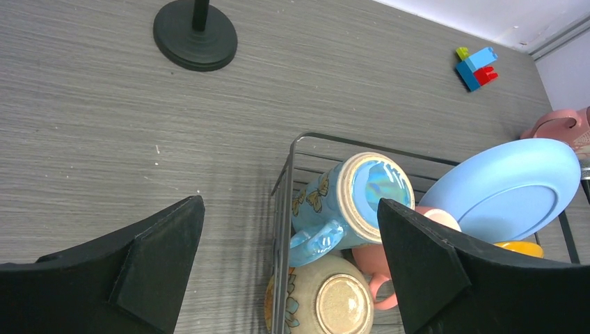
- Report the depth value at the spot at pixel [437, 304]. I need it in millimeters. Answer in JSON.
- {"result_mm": 89}
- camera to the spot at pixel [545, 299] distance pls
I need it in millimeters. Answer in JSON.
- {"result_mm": 52}
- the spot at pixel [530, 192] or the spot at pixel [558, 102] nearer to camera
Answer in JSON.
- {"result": "spot at pixel [530, 192]"}
